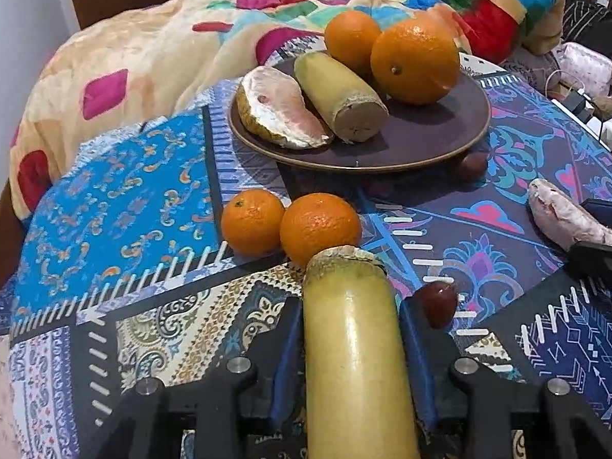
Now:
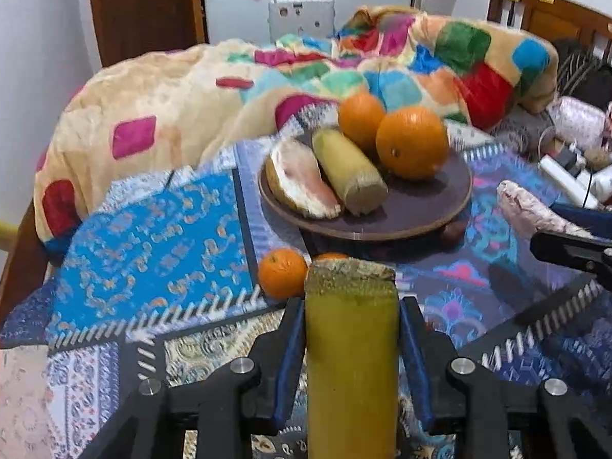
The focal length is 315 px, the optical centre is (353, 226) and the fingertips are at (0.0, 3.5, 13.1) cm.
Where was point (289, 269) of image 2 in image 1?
[260, 215]
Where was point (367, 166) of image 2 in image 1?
[361, 85]
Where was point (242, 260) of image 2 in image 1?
[206, 211]
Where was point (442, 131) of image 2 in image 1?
[452, 45]
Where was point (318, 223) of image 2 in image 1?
[300, 156]
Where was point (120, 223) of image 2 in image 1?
[78, 184]
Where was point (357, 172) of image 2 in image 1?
[349, 92]
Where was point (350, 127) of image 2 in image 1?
[339, 48]
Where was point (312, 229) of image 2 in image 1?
[293, 163]
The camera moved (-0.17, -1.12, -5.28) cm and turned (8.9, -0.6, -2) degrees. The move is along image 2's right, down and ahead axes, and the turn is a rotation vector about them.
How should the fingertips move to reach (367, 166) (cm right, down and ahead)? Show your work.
Same point in image 1: (361, 85)
Lens distortion: too large to triangulate
Depth: about 24.6 cm
Right of the camera = (x - centre x) * depth / focal length = (367 - 353) * 24.6 / 315 = 1.1 cm
Down from the camera = (y - centre y) * depth / focal length = (166 - 226) * 24.6 / 315 = -4.7 cm
Offset = (right, down, depth) - fingertips = (1.1, -4.7, 24.6) - (0.0, 3.5, 13.1) = (1.1, -8.2, 11.5) cm
Between the fingers? no
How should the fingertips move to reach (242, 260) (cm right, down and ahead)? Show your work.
Same point in image 1: (206, 211)
Lens distortion: too large to triangulate
Depth: about 22.7 cm
Right of the camera: about -8.5 cm
Down from the camera: about 2.6 cm
Offset = (right, down, depth) - fingertips = (-8.5, 2.6, 22.7) - (0.0, 3.5, 13.1) = (-8.5, -0.9, 9.6) cm
Between the fingers? no
